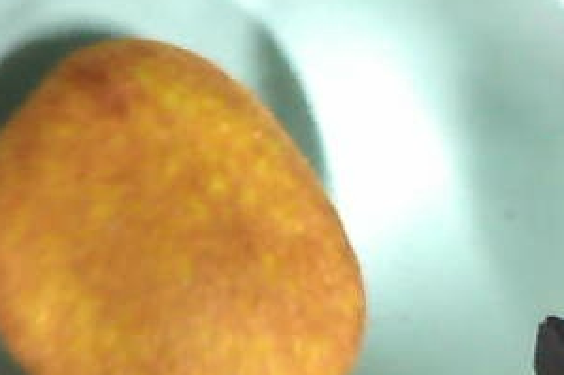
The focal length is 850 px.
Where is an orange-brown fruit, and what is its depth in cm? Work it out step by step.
Position in the image: (159, 253)
Opposite edges: (22, 367), (301, 155)
Apparent size = √((301 - 22)² + (367 - 155)²) = 350 px
Physical size ≈ 5.5 cm
Distance from the camera = focal length × physical size / apparent size = 850 × 5.5 / 350 = 13.4 cm
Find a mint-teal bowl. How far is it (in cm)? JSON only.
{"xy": [515, 157], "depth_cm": 16.0}
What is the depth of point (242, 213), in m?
0.130
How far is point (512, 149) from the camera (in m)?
0.160
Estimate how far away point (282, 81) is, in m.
0.172
